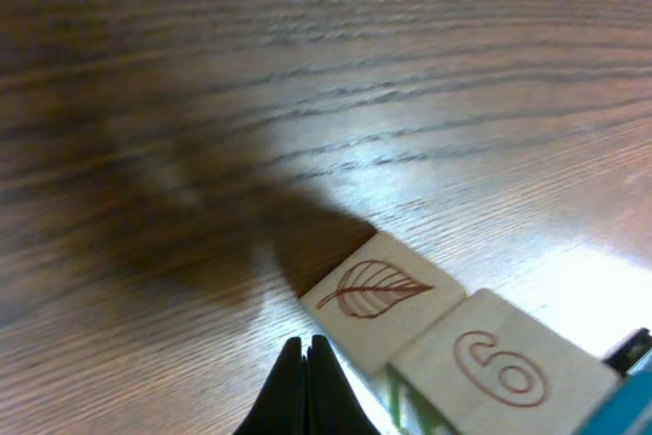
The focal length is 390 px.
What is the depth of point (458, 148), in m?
0.115
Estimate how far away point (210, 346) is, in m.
0.095
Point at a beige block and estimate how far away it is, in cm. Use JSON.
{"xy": [385, 294], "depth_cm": 9.4}
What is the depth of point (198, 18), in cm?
6.3
